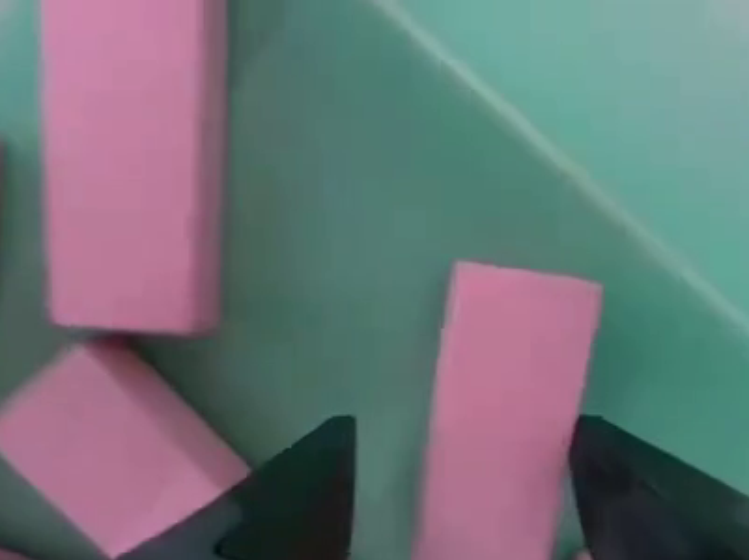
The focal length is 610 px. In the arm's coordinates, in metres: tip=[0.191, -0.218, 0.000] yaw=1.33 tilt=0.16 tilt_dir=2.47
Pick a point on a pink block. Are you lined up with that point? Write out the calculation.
Pink block: at (495, 458)
Spot straight below the gripper: (470, 446)
Gap right in the image ≈ 0.003 m
Gap up in the image ≈ 0.002 m
Image right, in the arm's axes = (cos(yaw), sin(yaw)) = (cos(1.33), sin(1.33)) = (0.238, 0.971)
Image up, in the arm's axes = (-sin(yaw), cos(yaw)) = (-0.971, 0.238)
Move = gap right × image right + gap up × image up = 0.003 × (0.238, 0.971) + 0.002 × (-0.971, 0.238) = (-0.001, 0.003) m
Target = tip + move = (0.191, -0.218) + (-0.001, 0.003) = (0.190, -0.215) m
Length of the move = √((-0.001)² + 0.003²) = 0.003 m
Lined up (within 0.02 m)? 0.003 < 0.02, so yes
